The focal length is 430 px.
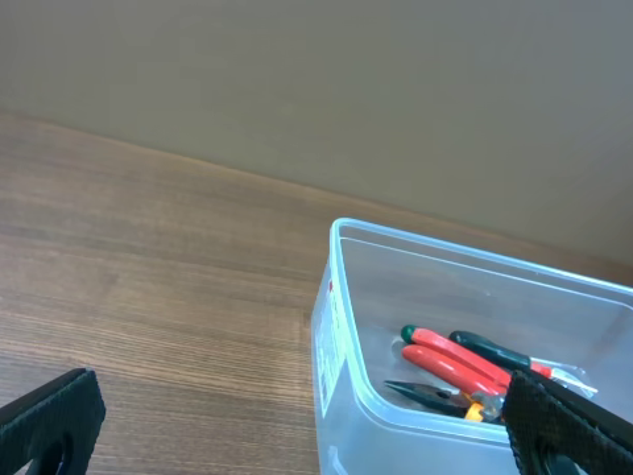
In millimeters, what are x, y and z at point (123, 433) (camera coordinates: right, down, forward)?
(-112, 114, 244)

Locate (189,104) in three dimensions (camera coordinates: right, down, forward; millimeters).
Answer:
(-168, -174, 559)

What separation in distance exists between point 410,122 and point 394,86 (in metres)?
0.054

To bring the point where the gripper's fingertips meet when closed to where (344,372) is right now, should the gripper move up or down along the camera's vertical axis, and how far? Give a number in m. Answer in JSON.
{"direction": "down", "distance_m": 0.037}

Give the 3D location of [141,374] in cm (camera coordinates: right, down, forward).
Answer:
(-11.7, 9.1, 28.2)

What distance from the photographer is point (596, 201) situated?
0.665 meters

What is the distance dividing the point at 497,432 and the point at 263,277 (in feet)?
0.833

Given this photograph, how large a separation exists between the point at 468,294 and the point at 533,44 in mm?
365

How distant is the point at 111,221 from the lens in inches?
16.29

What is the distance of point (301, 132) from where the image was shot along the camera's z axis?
0.586m

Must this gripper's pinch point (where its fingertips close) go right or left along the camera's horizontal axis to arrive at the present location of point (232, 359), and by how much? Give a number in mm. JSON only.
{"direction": "left", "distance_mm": 59}

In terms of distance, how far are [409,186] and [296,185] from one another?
0.169 meters

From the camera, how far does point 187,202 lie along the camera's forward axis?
48.5cm

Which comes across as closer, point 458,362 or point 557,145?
point 458,362

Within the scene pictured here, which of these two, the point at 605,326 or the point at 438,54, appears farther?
the point at 438,54

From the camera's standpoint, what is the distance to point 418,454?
8.34 inches

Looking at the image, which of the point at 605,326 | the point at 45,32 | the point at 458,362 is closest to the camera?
the point at 458,362

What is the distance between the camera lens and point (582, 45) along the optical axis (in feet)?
1.793

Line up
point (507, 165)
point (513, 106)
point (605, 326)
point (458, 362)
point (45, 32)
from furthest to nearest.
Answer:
point (507, 165) → point (513, 106) → point (45, 32) → point (605, 326) → point (458, 362)

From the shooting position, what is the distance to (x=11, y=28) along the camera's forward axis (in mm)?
502

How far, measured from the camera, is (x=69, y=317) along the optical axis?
11.91 inches

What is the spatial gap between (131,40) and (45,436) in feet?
1.806

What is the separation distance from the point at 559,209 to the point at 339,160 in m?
0.356

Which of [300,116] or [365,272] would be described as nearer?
[365,272]

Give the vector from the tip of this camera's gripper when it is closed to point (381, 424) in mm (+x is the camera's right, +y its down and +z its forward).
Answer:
(33, 51, 101)

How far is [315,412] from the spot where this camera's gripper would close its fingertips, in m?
0.216

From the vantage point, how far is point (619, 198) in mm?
663
